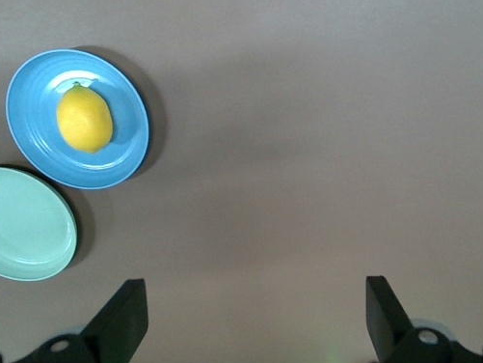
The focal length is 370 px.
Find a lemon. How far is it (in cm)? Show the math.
Location: (84, 119)
Edges: (62, 97), (107, 143)
Size in pixels = sqrt((107 - 62)^2 + (143 - 97)^2) = 64 px
Physical size ≈ 7.8 cm
Depth = focal length * physical size / size in pixels = 370 * 7.8 / 64 = 45.1 cm
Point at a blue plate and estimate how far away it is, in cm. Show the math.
Location: (32, 92)
Edges: (7, 119), (147, 119)
Size in pixels = 147 - 7 = 140 px
Physical size ≈ 19.5 cm
Depth = focal length * physical size / size in pixels = 370 * 19.5 / 140 = 51.5 cm
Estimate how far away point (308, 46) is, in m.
0.480
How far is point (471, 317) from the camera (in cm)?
60.4
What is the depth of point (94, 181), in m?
0.538
